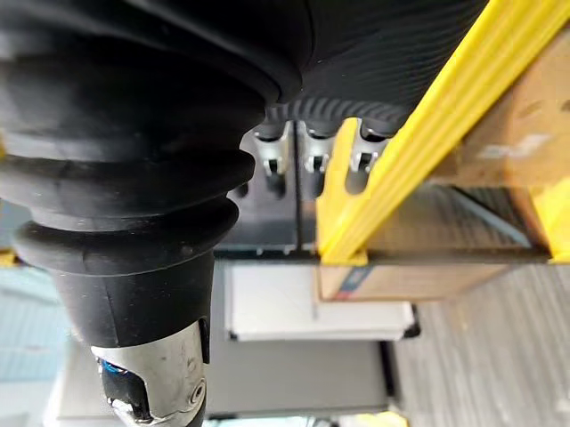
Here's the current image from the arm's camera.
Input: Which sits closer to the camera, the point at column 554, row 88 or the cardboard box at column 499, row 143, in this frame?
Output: point at column 554, row 88
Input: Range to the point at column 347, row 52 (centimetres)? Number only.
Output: 6.3
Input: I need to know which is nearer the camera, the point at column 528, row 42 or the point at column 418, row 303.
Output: point at column 528, row 42
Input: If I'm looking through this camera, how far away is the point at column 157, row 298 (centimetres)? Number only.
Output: 7.4
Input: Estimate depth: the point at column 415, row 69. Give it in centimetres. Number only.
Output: 7.4
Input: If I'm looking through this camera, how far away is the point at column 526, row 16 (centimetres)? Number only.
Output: 16.0
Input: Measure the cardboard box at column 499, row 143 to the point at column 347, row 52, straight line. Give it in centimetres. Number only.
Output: 57.1
